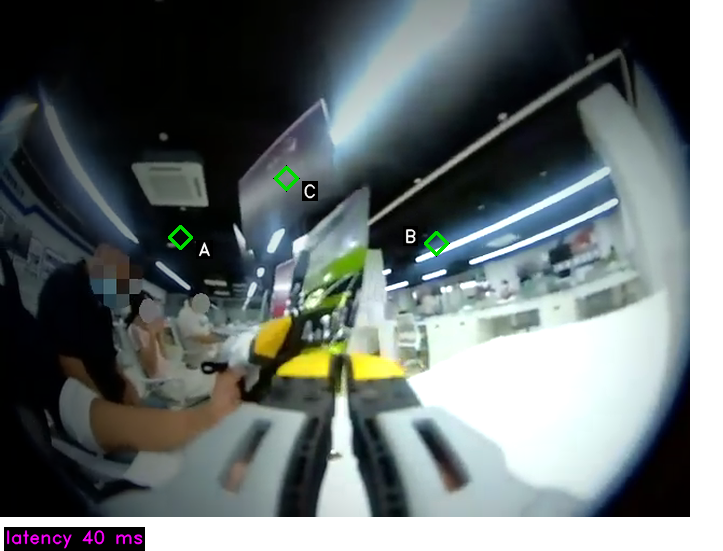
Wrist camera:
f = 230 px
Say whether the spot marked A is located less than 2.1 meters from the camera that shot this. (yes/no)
no
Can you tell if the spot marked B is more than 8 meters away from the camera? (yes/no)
no
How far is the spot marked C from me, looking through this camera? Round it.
0.7 meters
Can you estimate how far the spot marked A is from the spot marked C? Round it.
4.2 meters
